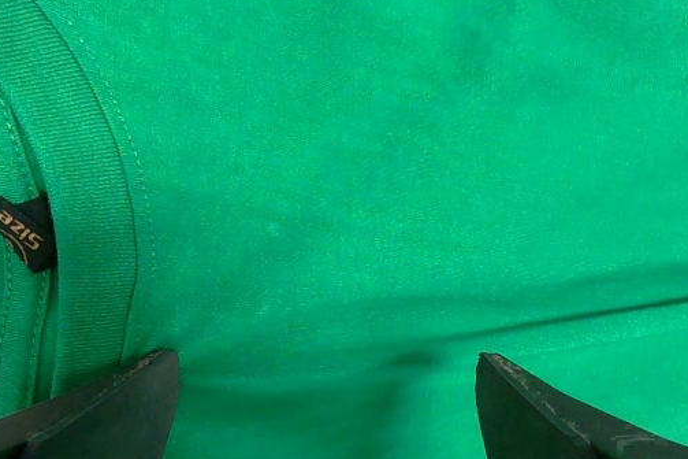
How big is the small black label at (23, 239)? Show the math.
Real size ≈ 1.5 cm
Edge pixels: (17, 203), (28, 268)
Size in pixels = √((28 − 17)² + (268 − 203)²) = 66 px
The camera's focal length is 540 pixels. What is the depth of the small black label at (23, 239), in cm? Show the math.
Depth = focal length × real size ÷ size in pixels = 540 × 1.5 ÷ 66 = 12.3 cm
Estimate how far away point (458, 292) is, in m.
0.177
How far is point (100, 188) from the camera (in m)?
0.129
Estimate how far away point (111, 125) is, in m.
0.129
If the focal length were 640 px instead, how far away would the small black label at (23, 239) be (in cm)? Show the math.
Depth = focal length × real size ÷ size in pixels = 640 × 1.5 ÷ 66 = 14.5 cm
